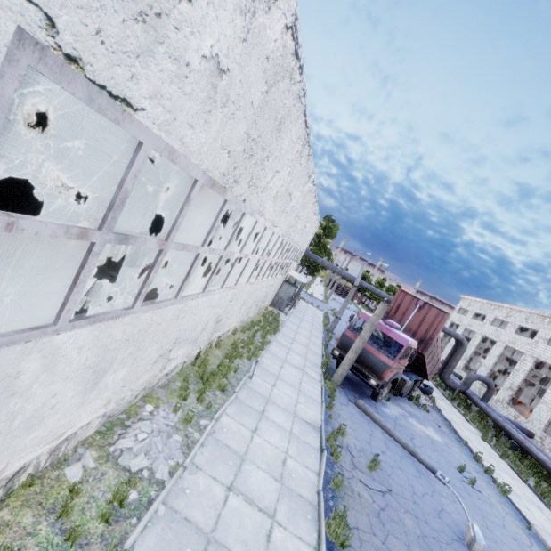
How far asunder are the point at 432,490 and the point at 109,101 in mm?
13144

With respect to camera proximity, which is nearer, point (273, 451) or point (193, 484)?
point (193, 484)

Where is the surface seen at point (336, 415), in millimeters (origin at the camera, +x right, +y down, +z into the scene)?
(2367, 5445, 11146)

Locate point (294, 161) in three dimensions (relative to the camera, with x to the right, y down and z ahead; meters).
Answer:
(0.54, -3.28, 8.14)

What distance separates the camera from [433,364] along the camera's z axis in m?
18.3

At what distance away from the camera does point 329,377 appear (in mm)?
13465

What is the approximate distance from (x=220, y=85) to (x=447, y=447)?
17.6 m

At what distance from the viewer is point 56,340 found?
3295 mm

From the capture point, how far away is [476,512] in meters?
9.80

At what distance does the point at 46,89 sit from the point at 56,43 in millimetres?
22949

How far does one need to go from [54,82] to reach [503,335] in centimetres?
4127

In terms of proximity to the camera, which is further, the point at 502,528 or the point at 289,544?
the point at 502,528

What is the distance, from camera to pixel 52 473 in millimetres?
4505

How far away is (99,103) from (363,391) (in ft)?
53.5

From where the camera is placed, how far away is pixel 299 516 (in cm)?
605

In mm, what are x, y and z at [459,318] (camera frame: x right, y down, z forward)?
(27512, 6354, 42263)

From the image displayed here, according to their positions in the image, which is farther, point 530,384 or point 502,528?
point 530,384

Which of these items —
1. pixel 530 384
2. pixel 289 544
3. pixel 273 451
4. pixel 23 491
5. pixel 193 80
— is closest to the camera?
pixel 193 80

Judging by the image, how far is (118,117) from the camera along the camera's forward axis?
2570mm

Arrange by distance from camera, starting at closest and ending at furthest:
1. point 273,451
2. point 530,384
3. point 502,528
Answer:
point 273,451
point 502,528
point 530,384

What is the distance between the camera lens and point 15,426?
344 cm

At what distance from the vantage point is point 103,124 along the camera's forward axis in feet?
73.6

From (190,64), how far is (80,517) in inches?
241
